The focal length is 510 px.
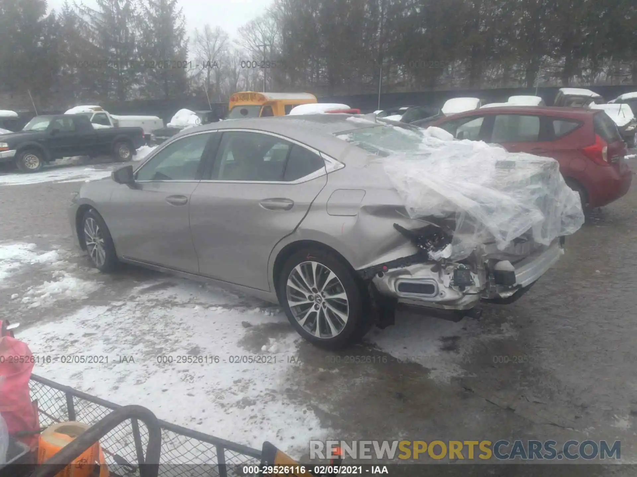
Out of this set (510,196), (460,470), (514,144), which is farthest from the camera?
(514,144)

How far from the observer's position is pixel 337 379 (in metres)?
3.40

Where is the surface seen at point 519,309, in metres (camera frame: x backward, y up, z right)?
(-4.32, -0.60, 1.70)

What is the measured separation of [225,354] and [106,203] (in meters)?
2.35

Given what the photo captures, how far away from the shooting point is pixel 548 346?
3.71m

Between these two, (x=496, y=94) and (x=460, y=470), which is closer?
(x=460, y=470)

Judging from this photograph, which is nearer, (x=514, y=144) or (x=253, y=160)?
(x=253, y=160)

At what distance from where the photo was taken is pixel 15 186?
11.7 metres

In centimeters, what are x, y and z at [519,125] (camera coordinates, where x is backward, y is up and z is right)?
(-695, 154, 273)

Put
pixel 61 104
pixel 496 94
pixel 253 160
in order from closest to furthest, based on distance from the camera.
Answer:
pixel 253 160 < pixel 496 94 < pixel 61 104

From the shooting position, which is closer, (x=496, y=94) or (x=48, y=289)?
(x=48, y=289)

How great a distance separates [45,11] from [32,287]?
34.0 metres

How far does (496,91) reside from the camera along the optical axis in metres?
26.5

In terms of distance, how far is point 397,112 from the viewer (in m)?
19.7

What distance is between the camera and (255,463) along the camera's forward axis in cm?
265

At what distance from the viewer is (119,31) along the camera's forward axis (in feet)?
111

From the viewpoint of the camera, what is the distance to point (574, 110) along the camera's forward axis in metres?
6.63

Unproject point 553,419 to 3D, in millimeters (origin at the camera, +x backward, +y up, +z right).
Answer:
(-2939, -1041, 1350)

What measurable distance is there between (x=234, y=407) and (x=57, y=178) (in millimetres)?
11980

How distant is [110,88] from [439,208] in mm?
35856

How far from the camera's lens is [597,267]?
525 cm

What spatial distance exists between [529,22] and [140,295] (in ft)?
96.4

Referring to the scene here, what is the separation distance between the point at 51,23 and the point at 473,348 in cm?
3661
